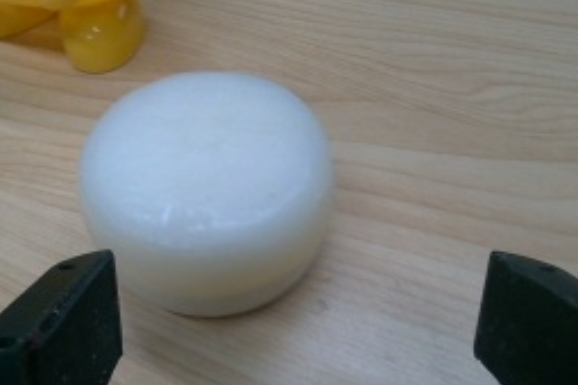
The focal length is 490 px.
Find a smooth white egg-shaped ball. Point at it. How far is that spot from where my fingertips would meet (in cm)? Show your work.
Where the fingertips would meet: at (296, 291), depth ≈ 11.2 cm
Smooth white egg-shaped ball: at (207, 159), depth ≈ 11.9 cm
Forward = object depth - fingertip depth = 11.9 - 11.2 = 0.7 cm
Right of the fingertips ≈ -2.1 cm
Down from the fingertips ≈ -3.1 cm
Straight-line distance = √(forward² + right² + down²) = √(0.7² + (-2.1)² + (-3.1)²) = 3.8 cm
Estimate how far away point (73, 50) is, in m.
0.193
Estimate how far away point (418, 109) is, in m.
0.177
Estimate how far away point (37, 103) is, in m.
0.188
